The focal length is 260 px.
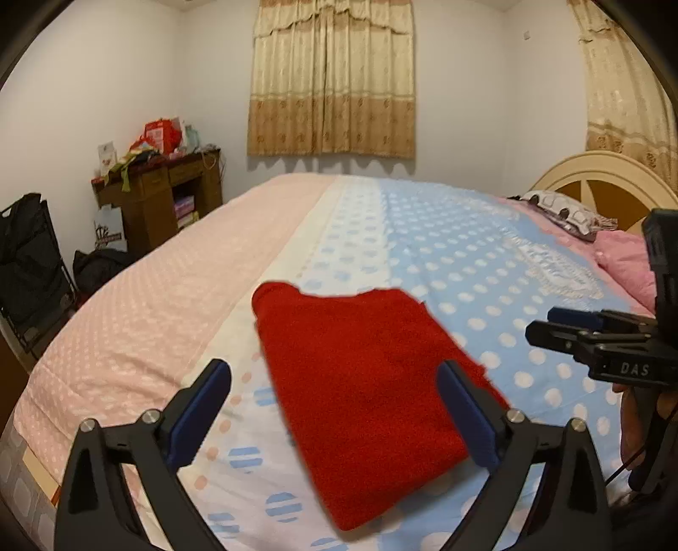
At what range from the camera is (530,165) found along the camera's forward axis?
1496 millimetres

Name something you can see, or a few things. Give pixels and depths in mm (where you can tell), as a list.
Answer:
- headboard (601, 169)
- bed cover (466, 263): 513 mm
- red knit garment (364, 381): 184 mm

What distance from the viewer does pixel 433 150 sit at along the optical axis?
77.43 inches

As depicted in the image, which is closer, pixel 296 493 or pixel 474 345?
pixel 296 493

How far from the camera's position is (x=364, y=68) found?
1596 millimetres

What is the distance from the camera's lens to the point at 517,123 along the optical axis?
1559 mm

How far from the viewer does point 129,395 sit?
0.208 m

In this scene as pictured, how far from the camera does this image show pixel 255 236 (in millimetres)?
595

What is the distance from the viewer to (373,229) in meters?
0.650

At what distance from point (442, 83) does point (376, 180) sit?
4.807 feet

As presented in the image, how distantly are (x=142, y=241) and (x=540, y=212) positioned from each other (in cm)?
253.0

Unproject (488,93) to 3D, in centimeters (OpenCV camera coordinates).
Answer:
(143.6, -179.3, 152.3)

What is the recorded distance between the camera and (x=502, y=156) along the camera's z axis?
6.007 feet

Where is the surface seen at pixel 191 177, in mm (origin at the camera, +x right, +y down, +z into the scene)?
(-1175, -931, 1800)

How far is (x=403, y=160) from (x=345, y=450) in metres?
2.389

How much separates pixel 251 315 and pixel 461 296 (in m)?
0.342

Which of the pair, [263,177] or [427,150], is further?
[263,177]

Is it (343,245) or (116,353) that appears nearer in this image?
(116,353)
